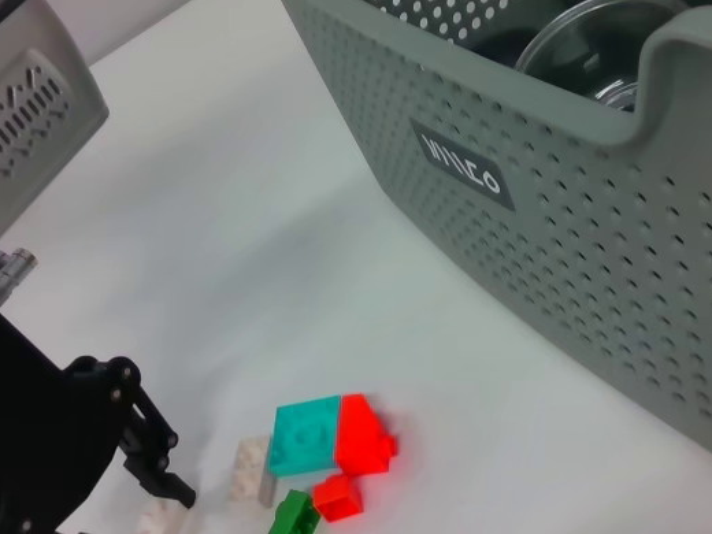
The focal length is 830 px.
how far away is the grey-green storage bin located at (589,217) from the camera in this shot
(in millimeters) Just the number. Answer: 234
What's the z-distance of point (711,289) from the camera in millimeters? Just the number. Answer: 209
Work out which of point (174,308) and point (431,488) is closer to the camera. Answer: point (431,488)
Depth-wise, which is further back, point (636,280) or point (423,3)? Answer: point (423,3)
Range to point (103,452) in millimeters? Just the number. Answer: 299
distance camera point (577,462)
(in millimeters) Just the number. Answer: 306
